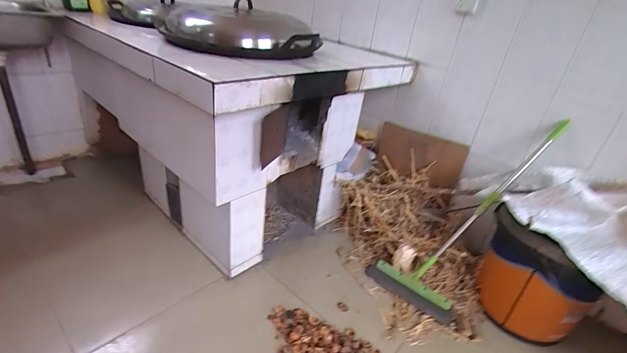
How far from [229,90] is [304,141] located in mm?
528

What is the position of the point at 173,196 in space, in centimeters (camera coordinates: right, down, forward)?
(-58.6, 8.4, 140.1)

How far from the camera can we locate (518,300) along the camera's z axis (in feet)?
3.717

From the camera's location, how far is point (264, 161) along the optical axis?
109.0 centimetres

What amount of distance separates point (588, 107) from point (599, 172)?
235mm

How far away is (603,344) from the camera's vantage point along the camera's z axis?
120.4 cm

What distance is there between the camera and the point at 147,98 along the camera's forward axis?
1080mm

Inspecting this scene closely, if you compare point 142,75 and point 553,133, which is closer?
point 142,75

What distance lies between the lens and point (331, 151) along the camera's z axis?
1509 millimetres

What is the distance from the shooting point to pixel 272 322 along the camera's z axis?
1102mm

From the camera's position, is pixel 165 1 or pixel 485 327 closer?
pixel 485 327

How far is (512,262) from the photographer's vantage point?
3.688ft

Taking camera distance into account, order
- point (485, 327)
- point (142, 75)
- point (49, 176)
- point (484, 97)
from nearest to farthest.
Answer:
point (142, 75) → point (485, 327) → point (484, 97) → point (49, 176)

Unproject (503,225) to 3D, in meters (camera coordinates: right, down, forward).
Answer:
(0.645, 0.165, 1.130)

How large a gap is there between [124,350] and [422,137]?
4.582ft

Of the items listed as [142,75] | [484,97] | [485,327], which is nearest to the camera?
[142,75]

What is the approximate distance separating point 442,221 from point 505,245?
37.9cm

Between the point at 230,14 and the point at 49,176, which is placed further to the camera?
the point at 49,176

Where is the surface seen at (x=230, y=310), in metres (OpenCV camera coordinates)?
(-0.282, 0.453, 1.128)

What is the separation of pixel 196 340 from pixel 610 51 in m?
1.678

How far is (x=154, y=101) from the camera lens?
1046mm

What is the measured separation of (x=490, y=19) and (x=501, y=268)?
965mm

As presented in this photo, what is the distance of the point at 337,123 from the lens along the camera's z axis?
1448 millimetres
